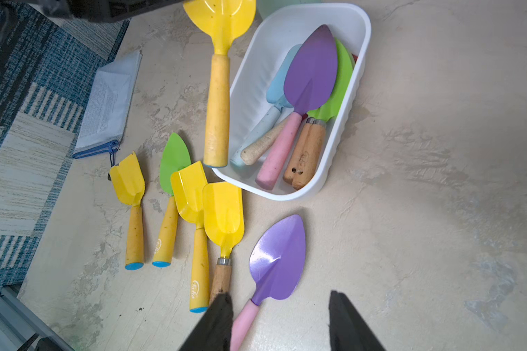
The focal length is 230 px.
### if the hand moves 20 cm straight ahead, does it still fall short of the purple shovel seen at column 276, row 261
Nope

### lateral delta fingertips to the wooden handle seen at column 306, row 168
Right by 3.2 cm

### How far across, left or right, is the purple shovel seen at column 276, row 261 from the jaws?
Left by 0.4 cm

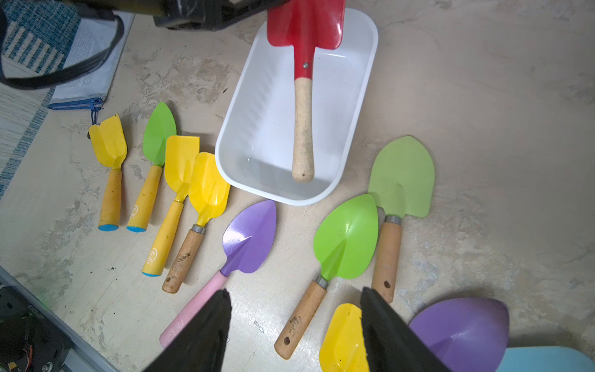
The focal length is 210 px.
### if the hand moves 12 cm straight ahead, does it still fall short of the red shovel
Yep

### lateral delta fingertips to the thin wooden handle seen at column 286, row 344
Left by 1.0 cm

### How far across, left or right, is the purple trowel seen at column 249, row 235 from the jaws?
Left by 6.6 cm

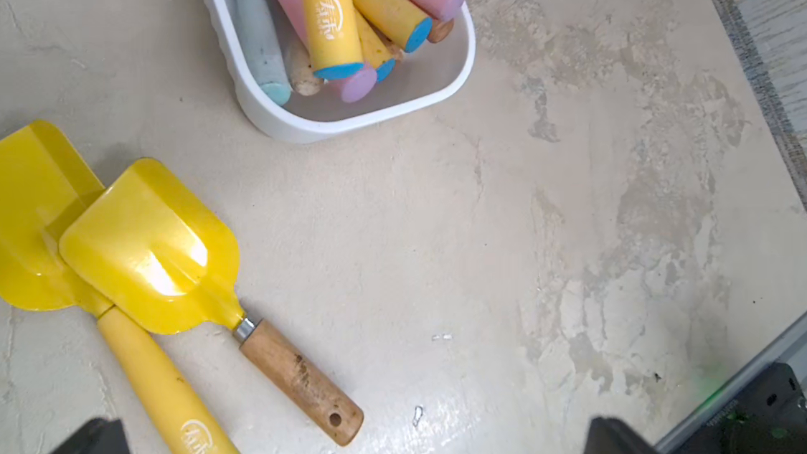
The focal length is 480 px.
### if the hand moves 7.4 cm straight ahead, does it still fall short of the wooden handle seen at column 272, row 353
Yep

### lateral delta fingertips to the wooden handle seen at column 272, row 353
Left by 4.7 cm

### How far across, left or right, is the shovel seen at column 4, row 201 from the jaws?
Left by 17.6 cm

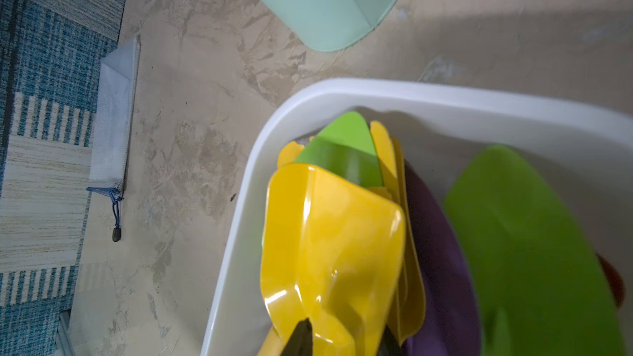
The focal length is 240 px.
### lateral delta fingertips to the white storage box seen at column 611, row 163
Right by 7.3 cm

